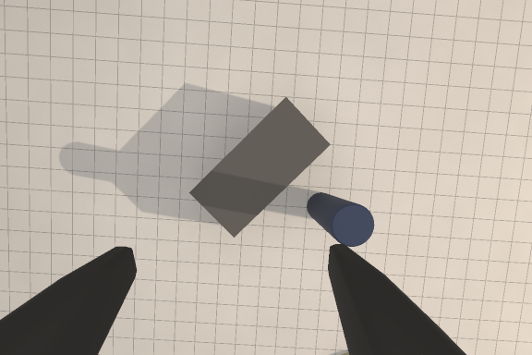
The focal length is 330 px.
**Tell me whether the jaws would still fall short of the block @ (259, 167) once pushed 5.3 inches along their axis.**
no

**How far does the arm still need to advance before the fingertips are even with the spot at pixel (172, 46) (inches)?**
6.3 inches

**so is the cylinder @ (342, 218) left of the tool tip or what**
no

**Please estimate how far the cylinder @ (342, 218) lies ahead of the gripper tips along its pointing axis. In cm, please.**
4.6 centimetres

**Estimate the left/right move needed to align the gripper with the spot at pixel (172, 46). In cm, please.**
left by 5.0 centimetres

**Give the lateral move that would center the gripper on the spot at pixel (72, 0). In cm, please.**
left by 11.3 centimetres

